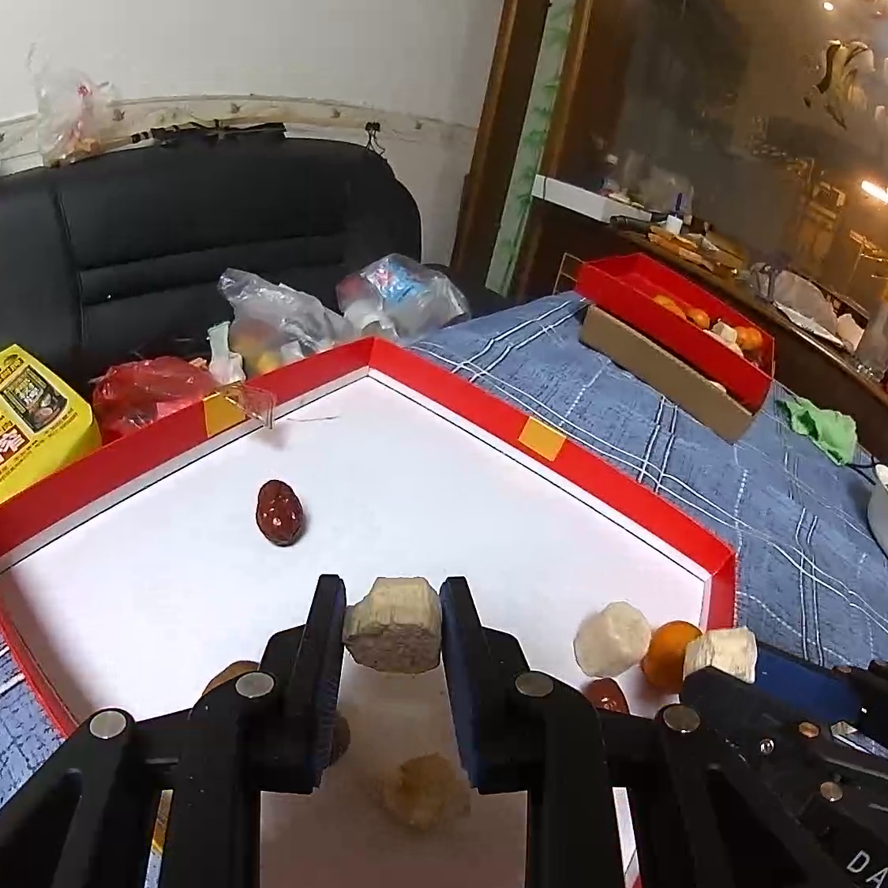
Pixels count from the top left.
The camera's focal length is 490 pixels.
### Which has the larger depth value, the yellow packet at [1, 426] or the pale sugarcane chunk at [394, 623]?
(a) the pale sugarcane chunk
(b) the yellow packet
b

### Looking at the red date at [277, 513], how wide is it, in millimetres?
20 millimetres

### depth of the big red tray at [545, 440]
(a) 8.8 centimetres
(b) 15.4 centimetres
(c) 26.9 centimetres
c

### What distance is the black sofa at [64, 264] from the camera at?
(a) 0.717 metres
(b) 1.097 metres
a

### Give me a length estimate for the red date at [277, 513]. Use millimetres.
28 millimetres

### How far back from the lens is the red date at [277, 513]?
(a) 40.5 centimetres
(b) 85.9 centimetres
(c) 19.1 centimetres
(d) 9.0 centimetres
c

